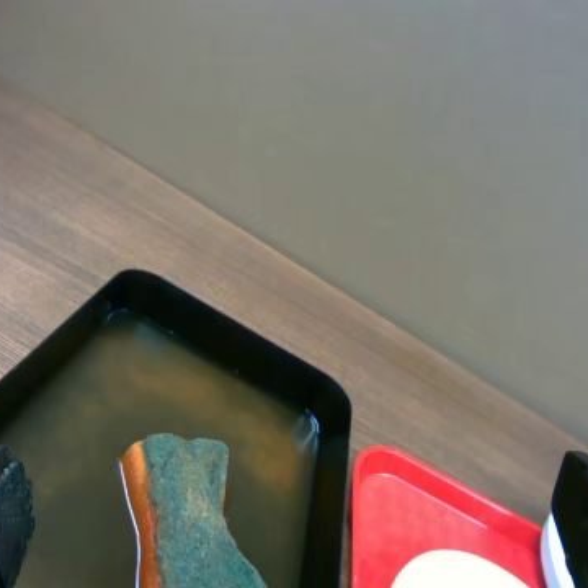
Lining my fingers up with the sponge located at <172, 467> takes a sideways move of 6.0 cm left.
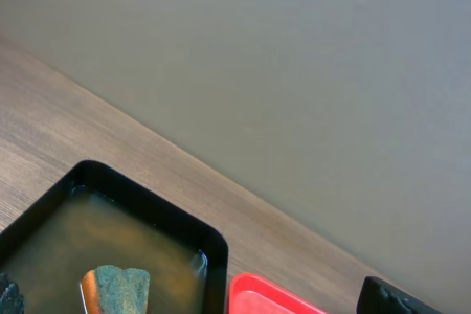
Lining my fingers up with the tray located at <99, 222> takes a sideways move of 9.6 cm left.
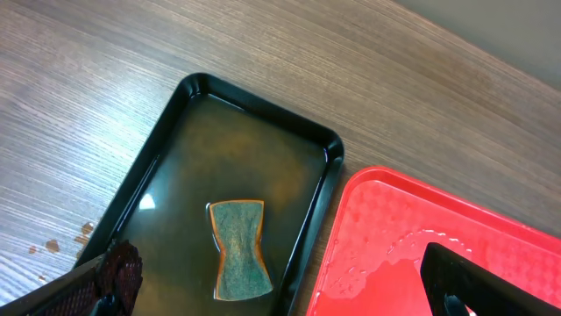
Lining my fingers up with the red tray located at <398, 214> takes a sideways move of 14.1 cm right.
